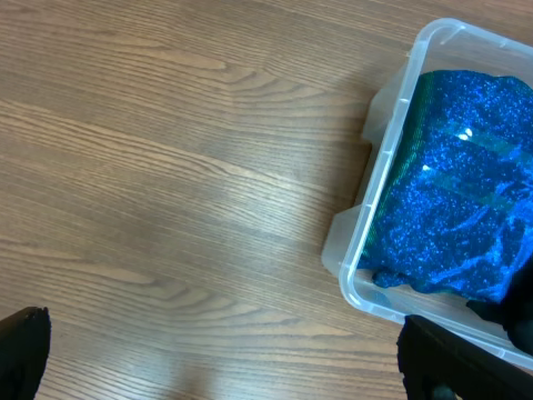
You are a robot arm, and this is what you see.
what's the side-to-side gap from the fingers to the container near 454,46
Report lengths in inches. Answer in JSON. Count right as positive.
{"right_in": 8.6}
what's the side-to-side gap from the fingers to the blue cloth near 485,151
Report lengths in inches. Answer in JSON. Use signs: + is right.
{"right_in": 9.4}
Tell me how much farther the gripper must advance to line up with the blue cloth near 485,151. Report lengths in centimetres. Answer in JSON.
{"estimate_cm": 24.2}
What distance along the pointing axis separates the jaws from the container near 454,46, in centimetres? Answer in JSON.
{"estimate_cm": 29.6}
